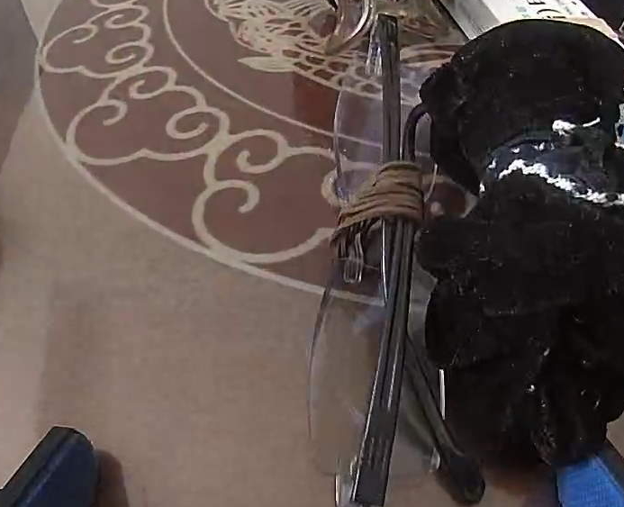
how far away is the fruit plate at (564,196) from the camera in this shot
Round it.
There isn't a fruit plate in this view.

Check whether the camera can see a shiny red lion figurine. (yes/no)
no

Point to the black fuzzy cloth.
(532,264)

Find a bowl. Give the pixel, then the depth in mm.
The camera can't see the bowl from here.

